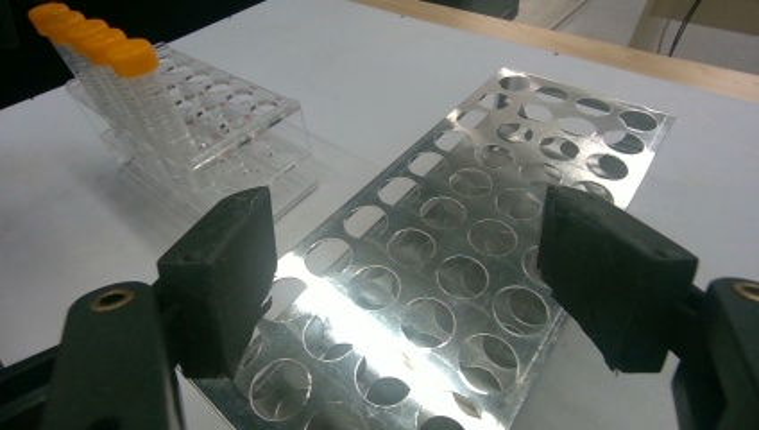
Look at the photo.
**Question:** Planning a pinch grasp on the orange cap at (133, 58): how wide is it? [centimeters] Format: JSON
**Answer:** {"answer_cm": 2.0}

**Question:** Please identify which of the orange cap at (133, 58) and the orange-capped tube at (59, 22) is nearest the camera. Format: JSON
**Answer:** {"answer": "orange cap"}

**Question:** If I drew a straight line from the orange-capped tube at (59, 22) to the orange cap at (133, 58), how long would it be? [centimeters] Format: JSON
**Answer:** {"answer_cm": 7.5}

